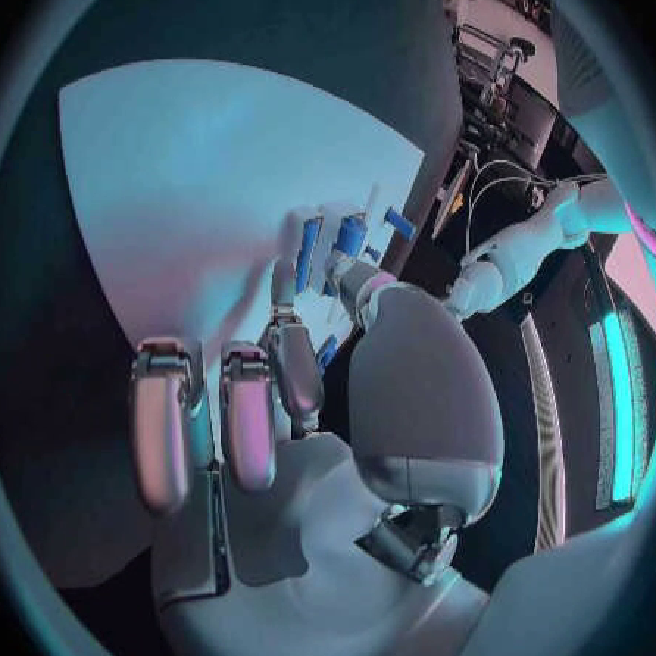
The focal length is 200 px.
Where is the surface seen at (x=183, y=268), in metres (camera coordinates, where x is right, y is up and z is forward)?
(-0.073, 0.024, 0.082)

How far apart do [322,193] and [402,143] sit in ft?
0.468

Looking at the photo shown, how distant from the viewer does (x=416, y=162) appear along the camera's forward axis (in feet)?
0.841

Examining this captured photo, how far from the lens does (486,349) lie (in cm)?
152.0

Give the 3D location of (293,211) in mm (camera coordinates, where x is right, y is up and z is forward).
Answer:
(-23, 64, 125)

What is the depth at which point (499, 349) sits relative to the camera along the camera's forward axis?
1.567 meters

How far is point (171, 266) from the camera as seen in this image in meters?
0.076

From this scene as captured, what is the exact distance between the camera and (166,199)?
59 mm

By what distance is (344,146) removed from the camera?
0.416 feet

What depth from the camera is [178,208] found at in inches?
2.58

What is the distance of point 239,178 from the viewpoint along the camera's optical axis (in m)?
0.082

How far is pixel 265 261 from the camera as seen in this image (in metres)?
0.130

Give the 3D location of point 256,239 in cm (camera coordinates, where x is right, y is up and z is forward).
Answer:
(-4.4, 4.4, 11.4)

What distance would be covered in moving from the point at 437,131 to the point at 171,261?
0.429 metres

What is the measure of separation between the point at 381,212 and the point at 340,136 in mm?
139

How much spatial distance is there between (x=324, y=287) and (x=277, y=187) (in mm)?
90

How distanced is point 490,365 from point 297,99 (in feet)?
6.687

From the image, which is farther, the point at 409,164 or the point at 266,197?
the point at 409,164

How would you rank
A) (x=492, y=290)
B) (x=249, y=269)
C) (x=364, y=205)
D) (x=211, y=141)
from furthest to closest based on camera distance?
(x=492, y=290) → (x=364, y=205) → (x=249, y=269) → (x=211, y=141)

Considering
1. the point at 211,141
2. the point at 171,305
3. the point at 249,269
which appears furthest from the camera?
the point at 249,269

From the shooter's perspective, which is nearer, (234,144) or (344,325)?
(234,144)

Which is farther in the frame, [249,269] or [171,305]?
[249,269]
